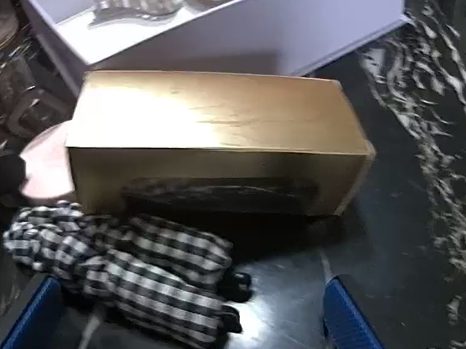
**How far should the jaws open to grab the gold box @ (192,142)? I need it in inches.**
roughly 2 inches

